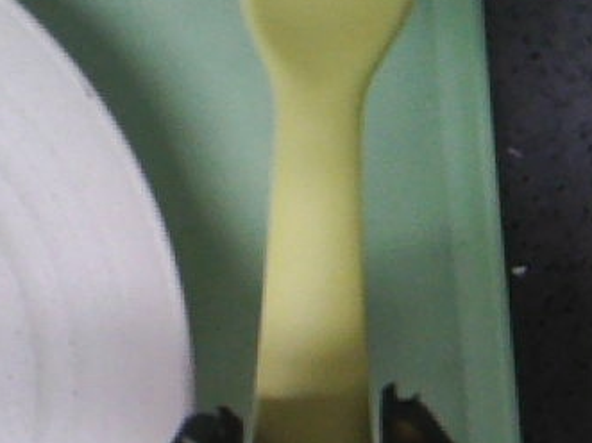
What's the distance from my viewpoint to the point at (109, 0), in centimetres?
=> Approximately 20.7 centimetres.
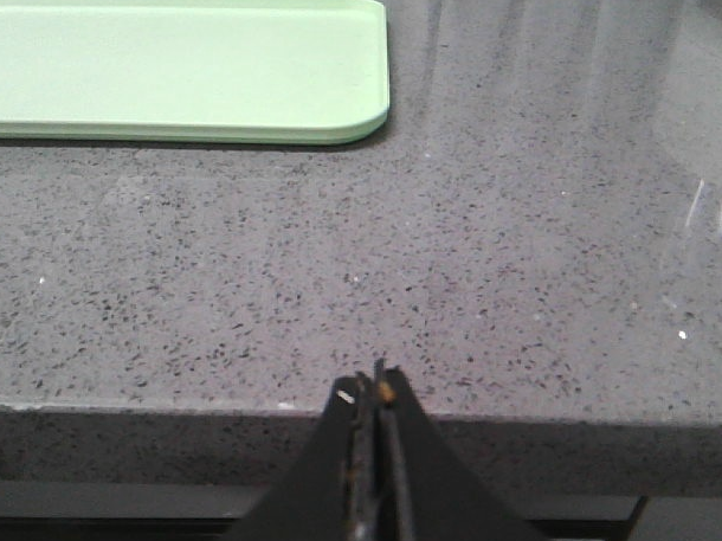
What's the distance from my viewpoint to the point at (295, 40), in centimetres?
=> Approximately 44.2 centimetres.
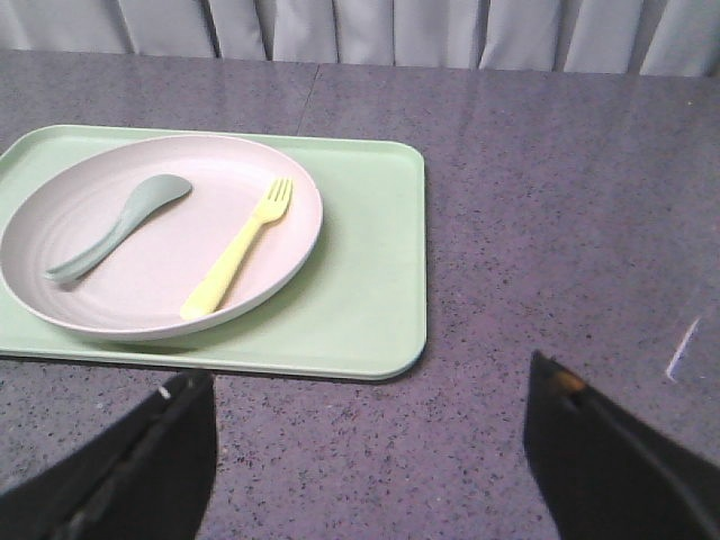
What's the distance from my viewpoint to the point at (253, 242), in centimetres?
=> Approximately 43.3 centimetres.
